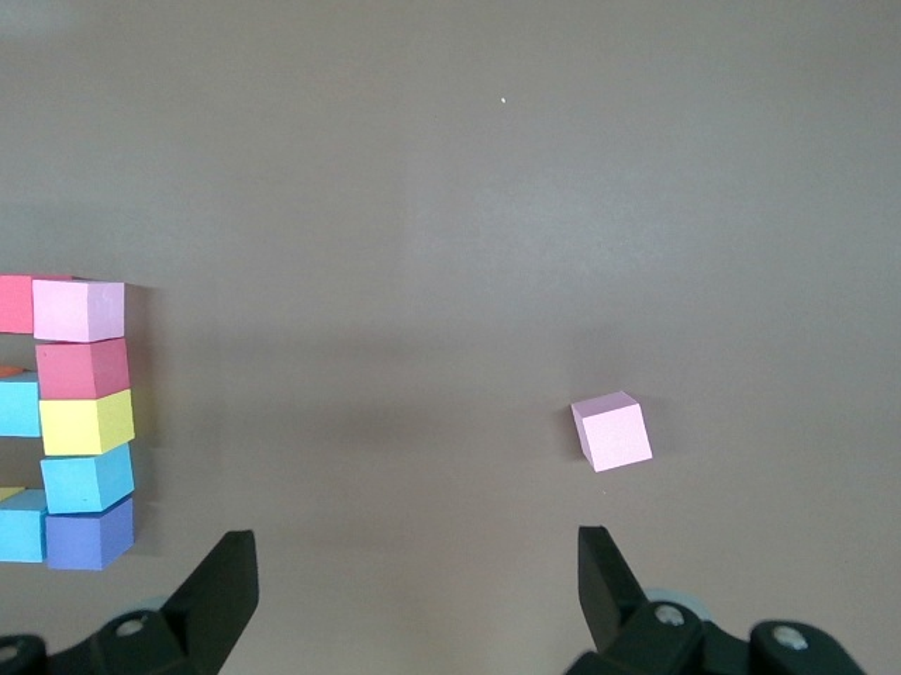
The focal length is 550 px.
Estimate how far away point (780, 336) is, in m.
0.600
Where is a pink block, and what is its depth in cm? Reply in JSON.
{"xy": [614, 442], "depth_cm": 55.9}
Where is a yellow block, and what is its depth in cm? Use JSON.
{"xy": [76, 428], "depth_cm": 57.0}
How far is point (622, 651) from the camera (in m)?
0.087
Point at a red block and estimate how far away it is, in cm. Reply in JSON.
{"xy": [76, 371], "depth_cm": 56.3}
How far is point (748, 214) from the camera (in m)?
0.586
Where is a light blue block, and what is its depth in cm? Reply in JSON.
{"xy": [79, 484], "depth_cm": 57.7}
